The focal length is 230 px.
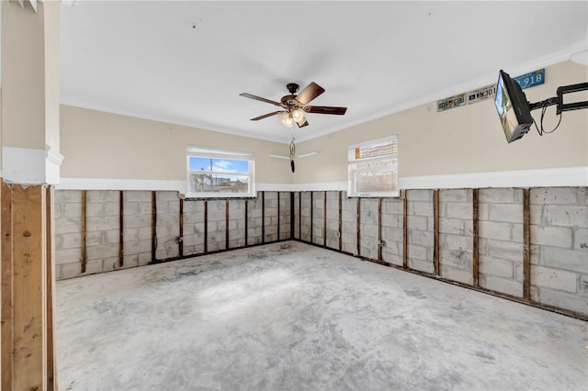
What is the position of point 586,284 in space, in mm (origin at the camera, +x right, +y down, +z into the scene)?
(3038, 930, 2361)

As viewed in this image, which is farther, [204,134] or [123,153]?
[204,134]

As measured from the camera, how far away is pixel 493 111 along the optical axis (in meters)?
2.90

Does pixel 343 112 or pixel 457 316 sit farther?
pixel 343 112

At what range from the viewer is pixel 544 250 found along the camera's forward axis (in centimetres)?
259

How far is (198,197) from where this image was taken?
4781mm

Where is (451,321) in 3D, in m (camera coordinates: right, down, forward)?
(1.61, 1.29, 2.33)

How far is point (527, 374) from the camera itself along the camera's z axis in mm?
1656

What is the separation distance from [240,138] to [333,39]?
3578 mm

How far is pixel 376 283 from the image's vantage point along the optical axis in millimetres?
3316

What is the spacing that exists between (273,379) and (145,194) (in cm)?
391

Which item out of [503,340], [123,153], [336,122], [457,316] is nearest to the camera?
[503,340]

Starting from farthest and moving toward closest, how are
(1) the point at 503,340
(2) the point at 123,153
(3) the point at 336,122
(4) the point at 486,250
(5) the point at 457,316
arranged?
(3) the point at 336,122 → (2) the point at 123,153 → (4) the point at 486,250 → (5) the point at 457,316 → (1) the point at 503,340

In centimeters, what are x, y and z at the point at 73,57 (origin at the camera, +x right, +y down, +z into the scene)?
(-240, -151, 248)

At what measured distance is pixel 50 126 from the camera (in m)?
1.28

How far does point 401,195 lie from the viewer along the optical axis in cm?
390

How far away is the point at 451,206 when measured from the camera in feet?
10.9

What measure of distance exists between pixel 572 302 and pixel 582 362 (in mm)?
992

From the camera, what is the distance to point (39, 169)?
3.80 ft

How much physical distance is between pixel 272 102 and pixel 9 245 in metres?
2.43

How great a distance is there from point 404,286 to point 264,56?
3432 millimetres

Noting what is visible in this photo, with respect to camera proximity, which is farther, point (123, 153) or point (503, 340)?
point (123, 153)

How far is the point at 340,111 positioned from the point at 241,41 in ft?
4.72
